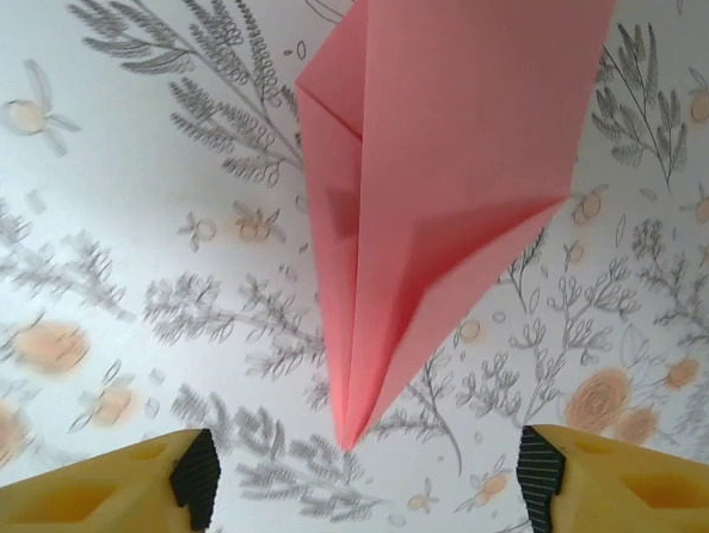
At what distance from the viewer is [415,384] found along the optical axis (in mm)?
189

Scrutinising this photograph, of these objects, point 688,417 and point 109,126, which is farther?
point 688,417

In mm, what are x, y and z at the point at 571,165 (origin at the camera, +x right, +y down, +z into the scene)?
(81, -38, 173)

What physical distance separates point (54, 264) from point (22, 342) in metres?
0.026

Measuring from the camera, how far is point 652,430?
0.254 meters

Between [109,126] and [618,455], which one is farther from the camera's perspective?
[109,126]

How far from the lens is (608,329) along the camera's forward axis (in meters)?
0.213

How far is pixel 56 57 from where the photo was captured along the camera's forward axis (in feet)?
0.383

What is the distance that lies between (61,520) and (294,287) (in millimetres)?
98

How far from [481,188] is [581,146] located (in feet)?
0.171

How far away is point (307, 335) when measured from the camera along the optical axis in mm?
166

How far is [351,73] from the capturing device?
13.7cm

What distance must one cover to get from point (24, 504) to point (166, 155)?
0.093 meters

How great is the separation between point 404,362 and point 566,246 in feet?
0.277

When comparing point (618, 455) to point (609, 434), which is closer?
point (618, 455)

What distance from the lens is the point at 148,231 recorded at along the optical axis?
13.7 cm

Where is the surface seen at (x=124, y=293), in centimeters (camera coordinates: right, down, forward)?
(-6.9, 0.8, 14.2)

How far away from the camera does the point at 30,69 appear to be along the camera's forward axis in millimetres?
116

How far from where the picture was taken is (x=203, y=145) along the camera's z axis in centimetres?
13.4

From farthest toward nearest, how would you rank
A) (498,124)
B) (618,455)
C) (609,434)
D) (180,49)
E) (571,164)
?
(609,434) > (571,164) > (498,124) > (180,49) > (618,455)

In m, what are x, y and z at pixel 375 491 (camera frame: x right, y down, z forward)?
(0.009, 0.099, 0.204)

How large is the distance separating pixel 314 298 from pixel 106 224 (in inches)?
2.65

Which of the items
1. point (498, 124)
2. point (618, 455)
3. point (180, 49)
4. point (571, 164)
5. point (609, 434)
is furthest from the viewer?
point (609, 434)
